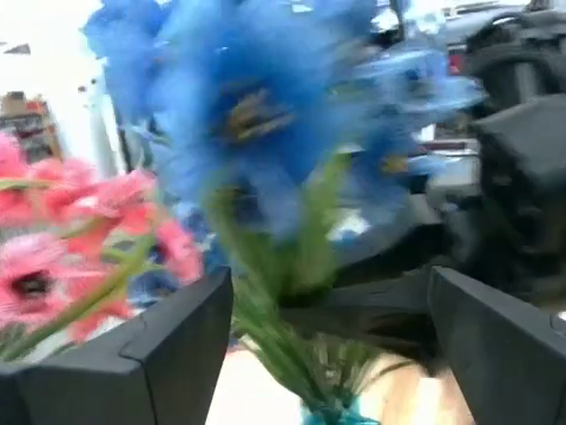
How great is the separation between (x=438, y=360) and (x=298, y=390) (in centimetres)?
12.0

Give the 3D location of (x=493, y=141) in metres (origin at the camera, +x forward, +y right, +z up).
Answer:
(0.142, 0.080, 0.027)

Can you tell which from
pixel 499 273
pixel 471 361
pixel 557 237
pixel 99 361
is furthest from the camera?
pixel 499 273

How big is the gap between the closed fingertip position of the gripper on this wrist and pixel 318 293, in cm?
5.5

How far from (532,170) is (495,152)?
0.057 ft

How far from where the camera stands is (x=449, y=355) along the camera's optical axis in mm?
93

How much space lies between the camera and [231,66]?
9.7 cm

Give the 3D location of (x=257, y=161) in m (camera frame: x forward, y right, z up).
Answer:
(0.113, -0.007, 0.015)

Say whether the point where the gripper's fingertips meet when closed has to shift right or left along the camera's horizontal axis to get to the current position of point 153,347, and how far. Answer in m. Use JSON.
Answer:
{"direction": "left", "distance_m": 0.036}

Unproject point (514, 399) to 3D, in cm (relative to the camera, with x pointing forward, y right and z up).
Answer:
(6.9, 4.4, -3.5)

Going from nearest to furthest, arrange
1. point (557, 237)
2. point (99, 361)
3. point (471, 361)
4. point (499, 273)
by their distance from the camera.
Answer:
point (99, 361)
point (471, 361)
point (557, 237)
point (499, 273)

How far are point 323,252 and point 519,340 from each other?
0.089 metres

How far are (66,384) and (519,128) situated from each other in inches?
6.14

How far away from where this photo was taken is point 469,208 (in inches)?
6.77

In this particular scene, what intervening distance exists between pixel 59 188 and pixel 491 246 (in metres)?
0.172

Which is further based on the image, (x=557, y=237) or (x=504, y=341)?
(x=557, y=237)

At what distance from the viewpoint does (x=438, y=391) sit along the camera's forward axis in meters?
0.442

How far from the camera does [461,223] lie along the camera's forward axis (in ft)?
0.561

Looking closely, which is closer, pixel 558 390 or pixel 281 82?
pixel 558 390

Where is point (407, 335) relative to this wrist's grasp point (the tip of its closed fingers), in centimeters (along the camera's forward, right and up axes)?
(5.9, 4.1, -3.5)

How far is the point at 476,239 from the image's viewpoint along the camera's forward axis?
16.5 cm

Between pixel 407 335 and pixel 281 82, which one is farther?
pixel 407 335

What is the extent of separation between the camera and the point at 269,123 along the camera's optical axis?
0.352 feet

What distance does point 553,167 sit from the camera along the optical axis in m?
0.125

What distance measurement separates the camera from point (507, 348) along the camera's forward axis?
71 millimetres

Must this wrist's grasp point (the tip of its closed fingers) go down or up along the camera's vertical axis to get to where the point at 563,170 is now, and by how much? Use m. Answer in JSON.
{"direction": "up", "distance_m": 0.034}

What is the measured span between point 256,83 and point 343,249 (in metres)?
0.098
